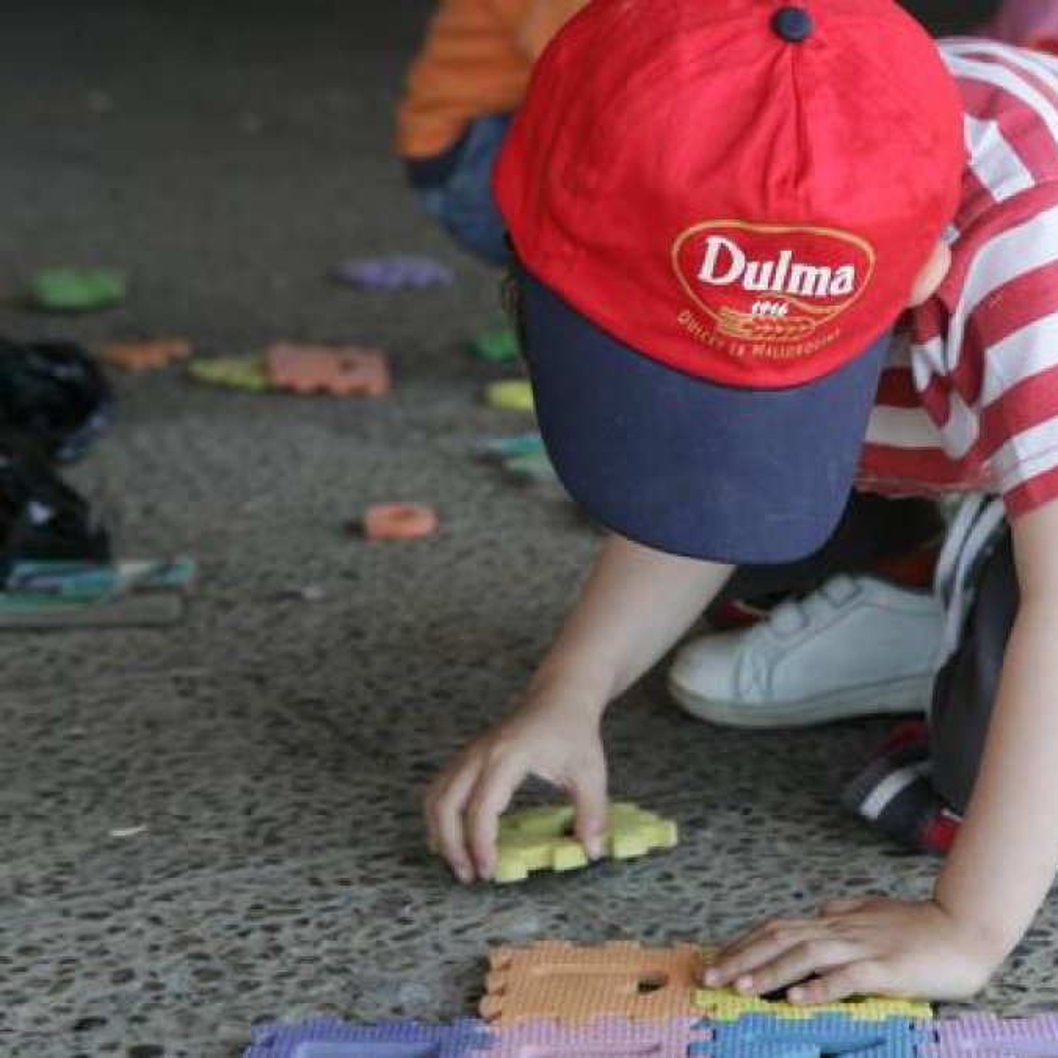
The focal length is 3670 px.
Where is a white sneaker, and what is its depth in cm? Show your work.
Location: (817, 659)
Edges: (670, 690), (944, 629)
Size in pixels = √((944 - 670)² + (690 - 629)²) = 281 px
Real size ≈ 13.4 cm
Distance from the camera = focal length · real size / size in pixels = 3670 · 13.4 / 281 = 175.0 cm
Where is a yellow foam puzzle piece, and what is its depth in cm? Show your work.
Location: (793, 1011)
Edges: (693, 1003), (933, 1011)
Size in pixels = √((933 - 693)² + (1011 - 1003)²) = 240 px
Real size ≈ 9.4 cm
Distance from the camera = focal length · real size / size in pixels = 3670 · 9.4 / 240 = 143.7 cm
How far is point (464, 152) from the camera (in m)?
2.332
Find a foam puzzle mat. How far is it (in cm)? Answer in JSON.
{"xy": [687, 1014], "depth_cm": 142.5}
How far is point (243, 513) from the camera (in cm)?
205.4
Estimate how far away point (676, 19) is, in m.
1.342
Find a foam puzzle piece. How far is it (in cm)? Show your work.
Location: (367, 1039)
Edges: (251, 1039), (492, 1038)
Size in pixels = √((492 - 251)² + (1039 - 1038)²) = 241 px
Real size ≈ 9.2 cm
Distance from the camera = focal length · real size / size in pixels = 3670 · 9.2 / 241 = 140.1 cm
